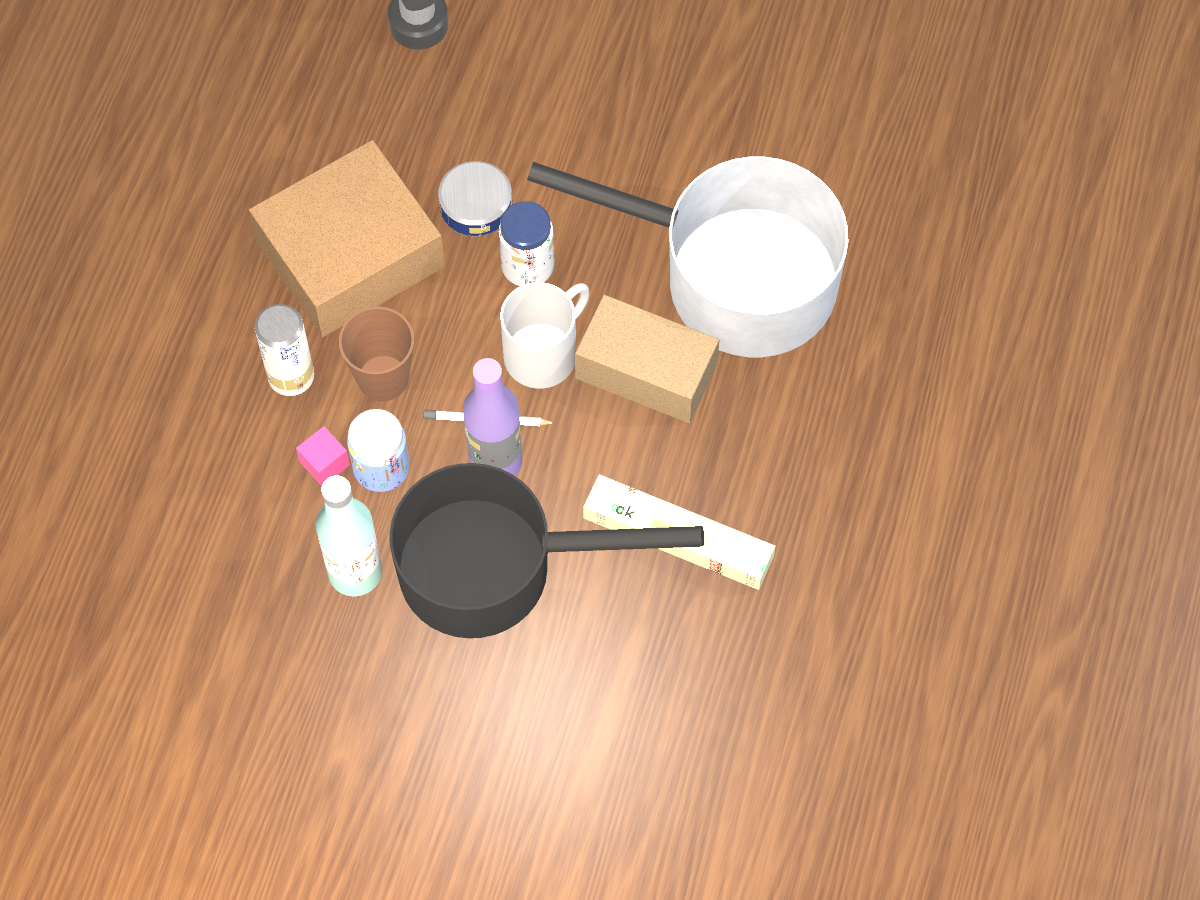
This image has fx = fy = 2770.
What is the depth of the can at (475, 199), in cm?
333.1
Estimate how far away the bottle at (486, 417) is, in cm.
297.5
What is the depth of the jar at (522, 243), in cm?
313.6
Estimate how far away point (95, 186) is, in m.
3.247
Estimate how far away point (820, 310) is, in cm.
310.7
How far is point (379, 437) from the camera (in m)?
3.011
